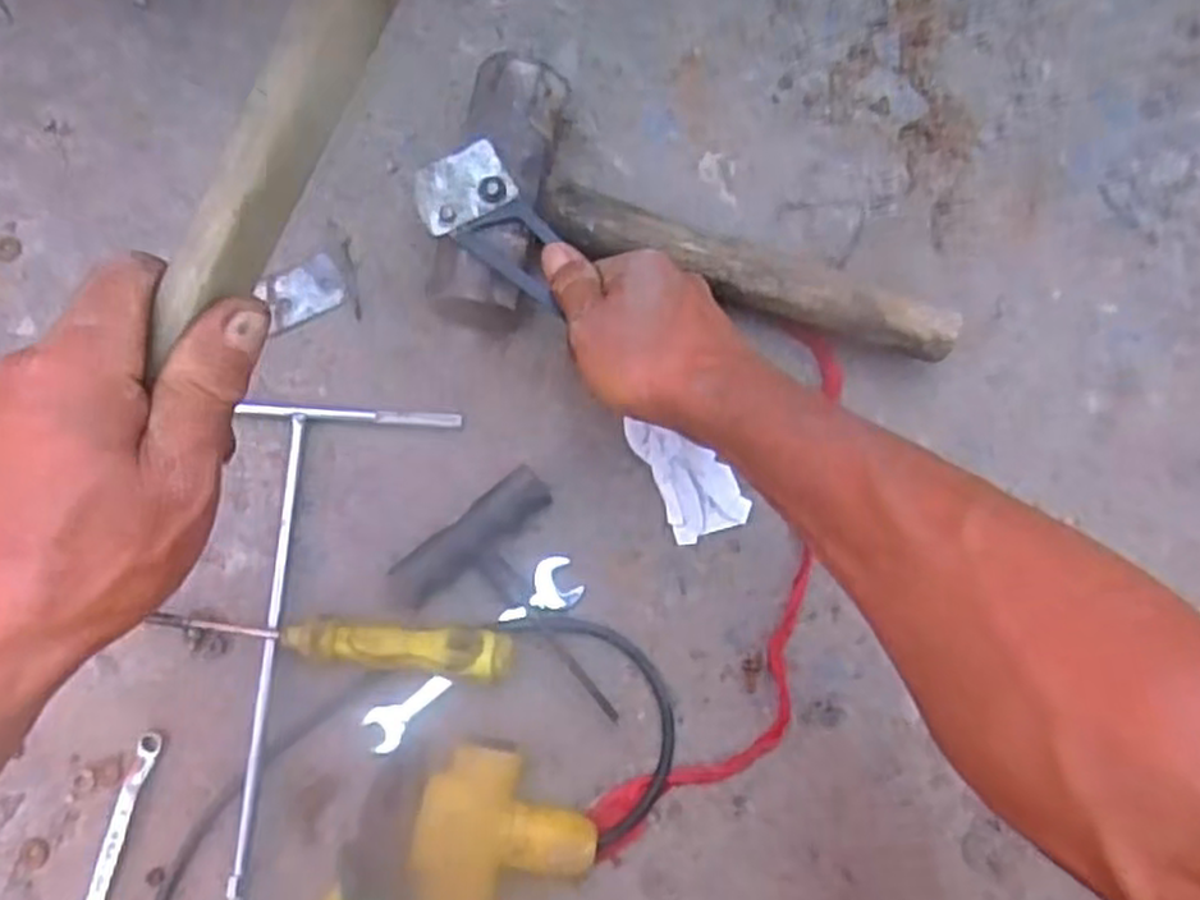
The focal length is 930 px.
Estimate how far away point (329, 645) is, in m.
0.47
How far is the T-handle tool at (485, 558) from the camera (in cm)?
49.5
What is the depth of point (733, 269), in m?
0.48
